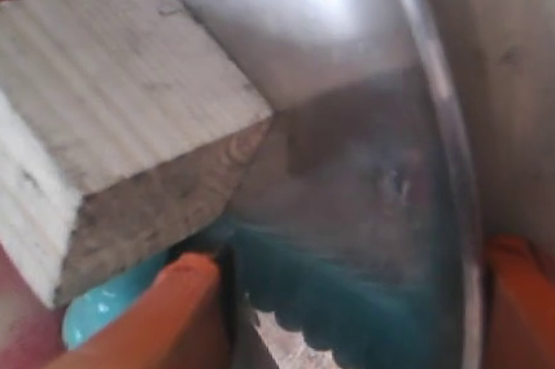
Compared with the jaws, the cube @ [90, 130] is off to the left.
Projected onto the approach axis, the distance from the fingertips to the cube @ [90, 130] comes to 2.1 cm.
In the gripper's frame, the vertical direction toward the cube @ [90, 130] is up.
